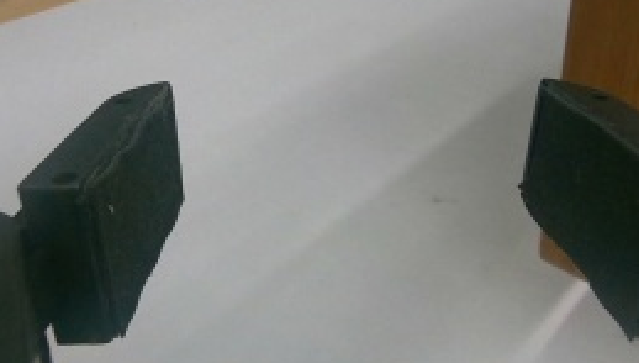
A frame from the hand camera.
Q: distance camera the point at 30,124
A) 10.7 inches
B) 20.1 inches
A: A) 10.7 inches
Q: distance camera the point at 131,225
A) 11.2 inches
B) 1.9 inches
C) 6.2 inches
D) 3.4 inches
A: D) 3.4 inches
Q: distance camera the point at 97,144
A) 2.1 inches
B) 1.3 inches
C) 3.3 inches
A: C) 3.3 inches
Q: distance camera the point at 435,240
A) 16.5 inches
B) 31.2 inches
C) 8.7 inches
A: C) 8.7 inches
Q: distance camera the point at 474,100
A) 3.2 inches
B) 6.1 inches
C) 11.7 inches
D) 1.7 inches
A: C) 11.7 inches
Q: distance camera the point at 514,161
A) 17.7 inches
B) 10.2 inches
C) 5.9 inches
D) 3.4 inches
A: B) 10.2 inches
